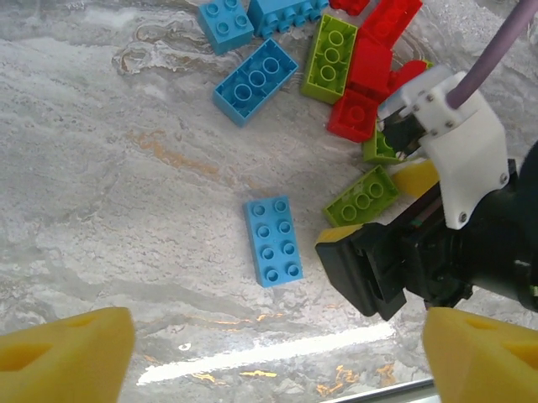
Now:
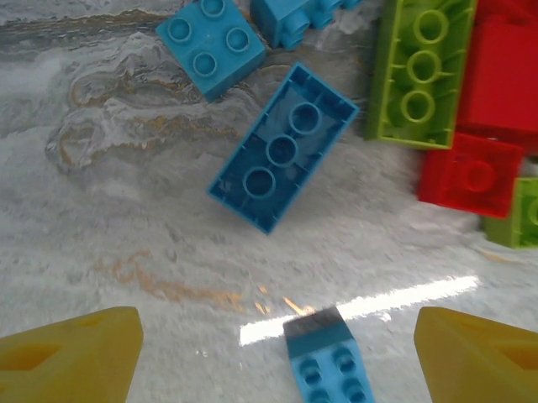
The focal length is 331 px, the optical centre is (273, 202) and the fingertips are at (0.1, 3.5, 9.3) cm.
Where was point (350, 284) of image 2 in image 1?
[286, 175]
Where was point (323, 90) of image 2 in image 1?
[281, 55]
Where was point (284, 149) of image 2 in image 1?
[258, 78]
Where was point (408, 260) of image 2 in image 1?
[321, 167]
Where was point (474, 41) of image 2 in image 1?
[355, 47]
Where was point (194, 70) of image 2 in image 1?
[217, 29]
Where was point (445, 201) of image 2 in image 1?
[340, 124]
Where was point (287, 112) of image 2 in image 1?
[262, 60]
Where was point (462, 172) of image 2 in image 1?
[349, 111]
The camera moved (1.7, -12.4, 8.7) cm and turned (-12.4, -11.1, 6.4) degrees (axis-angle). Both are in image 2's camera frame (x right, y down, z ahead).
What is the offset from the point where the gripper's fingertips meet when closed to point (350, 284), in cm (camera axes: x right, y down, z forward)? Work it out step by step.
In image 1: (286, 175)
Lens distortion: small
Corrected for the turn = (286, 175) rotated by (12.4, 11.1, -6.4) degrees = (346, 93)
Parallax in y = 93 - 284 = -191 px
Pixels from centre = 93 - 202 = -109 px
Depth = (focal length * move down - pixels from centre * move ahead) / parallax = (331 * (-12.4) - (-109) * 8.7) / (-191) = (-4104.4 - (-948.3)) / (-191) = -3156.1 / (-191) = 16.5 cm
Right of the camera = (x - centre x) * depth / focal length = (350 - 273) * 16.5 / 331 = 3.8 cm
Down from the camera = (y - centre y) * depth / focal length = (284 - 202) * 16.5 / 331 = 4.1 cm
Offset = (right, down, depth) - fingertips = (3.8, 4.1, 16.5) - (0.1, 3.5, 9.3) = (3.7, 0.6, 7.2) cm
Between the fingers? no
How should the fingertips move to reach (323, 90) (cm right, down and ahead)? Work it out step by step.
In image 1: (281, 55)
Lens distortion: small
Corrected for the turn = (281, 55) rotated by (12.4, 11.1, -6.4) degrees = (328, -50)
Parallax in y = -50 - 90 = -140 px
Pixels from centre = -50 - 202 = -252 px
Depth = (focal length * move down - pixels from centre * move ahead) / parallax = (331 * (-12.4) - (-252) * 8.7) / (-140) = (-4104.4 - (-2192.4)) / (-140) = -1912 / (-140) = 13.7 cm
Right of the camera = (x - centre x) * depth / focal length = (323 - 273) * 13.7 / 331 = 2.1 cm
Down from the camera = (y - centre y) * depth / focal length = (90 - 202) * 13.7 / 331 = -4.6 cm
Offset = (right, down, depth) - fingertips = (2.1, -4.6, 13.7) - (0.1, 3.5, 9.3) = (2.0, -8.1, 4.4) cm
Between the fingers? no
